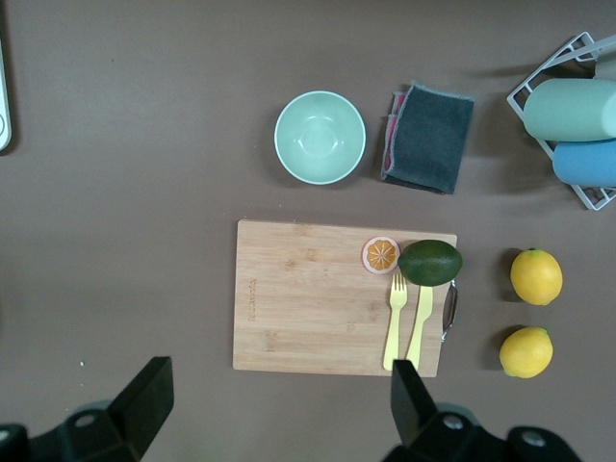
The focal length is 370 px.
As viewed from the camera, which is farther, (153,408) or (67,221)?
(67,221)

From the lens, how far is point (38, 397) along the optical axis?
1.945 feet

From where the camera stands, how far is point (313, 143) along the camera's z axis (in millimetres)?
526

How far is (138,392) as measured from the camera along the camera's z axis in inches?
4.76

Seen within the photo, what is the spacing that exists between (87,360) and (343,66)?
1.960 ft

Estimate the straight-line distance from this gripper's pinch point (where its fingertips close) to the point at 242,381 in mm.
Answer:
485

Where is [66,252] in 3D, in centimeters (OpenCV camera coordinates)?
(-36.7, 3.0, 55.6)

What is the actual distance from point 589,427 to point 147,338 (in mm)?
762

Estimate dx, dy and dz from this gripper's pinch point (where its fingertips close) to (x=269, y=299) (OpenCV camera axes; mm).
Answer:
(-52, 43, 405)

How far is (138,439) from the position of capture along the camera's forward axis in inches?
4.69

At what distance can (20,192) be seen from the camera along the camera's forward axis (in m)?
0.54

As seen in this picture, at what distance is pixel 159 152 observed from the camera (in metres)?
0.54

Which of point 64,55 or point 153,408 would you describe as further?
point 64,55

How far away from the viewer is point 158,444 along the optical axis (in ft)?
2.02

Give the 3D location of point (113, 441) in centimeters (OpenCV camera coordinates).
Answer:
(-5.3, 5.6, 9.8)

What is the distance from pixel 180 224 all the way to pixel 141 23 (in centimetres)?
28.3

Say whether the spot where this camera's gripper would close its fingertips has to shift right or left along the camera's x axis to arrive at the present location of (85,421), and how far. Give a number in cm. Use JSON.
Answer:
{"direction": "left", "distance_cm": 5.3}

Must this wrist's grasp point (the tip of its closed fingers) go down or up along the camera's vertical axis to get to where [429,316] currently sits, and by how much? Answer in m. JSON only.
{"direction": "down", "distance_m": 0.071}

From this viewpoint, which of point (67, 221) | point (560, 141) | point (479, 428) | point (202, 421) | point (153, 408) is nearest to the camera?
point (479, 428)

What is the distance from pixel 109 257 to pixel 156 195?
121mm

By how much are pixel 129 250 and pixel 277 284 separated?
22.9 centimetres

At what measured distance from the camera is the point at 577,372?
24.48 inches

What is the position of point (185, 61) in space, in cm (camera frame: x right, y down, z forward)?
(-17.5, -24.0, 51.9)

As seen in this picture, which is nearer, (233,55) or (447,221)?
(233,55)

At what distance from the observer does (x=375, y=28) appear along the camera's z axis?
521 mm

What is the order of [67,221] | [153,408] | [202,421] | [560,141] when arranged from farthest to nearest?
[202,421]
[67,221]
[560,141]
[153,408]

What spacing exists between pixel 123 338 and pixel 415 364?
0.46m
